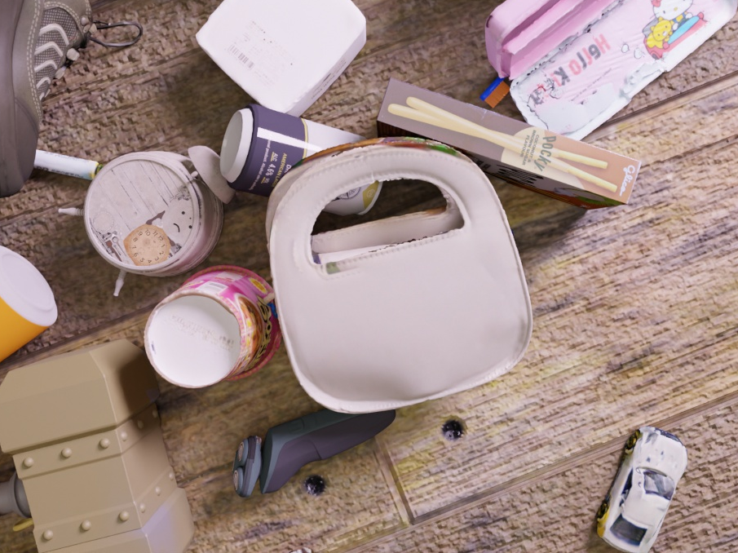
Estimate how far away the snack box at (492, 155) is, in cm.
57.3
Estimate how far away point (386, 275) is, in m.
0.517
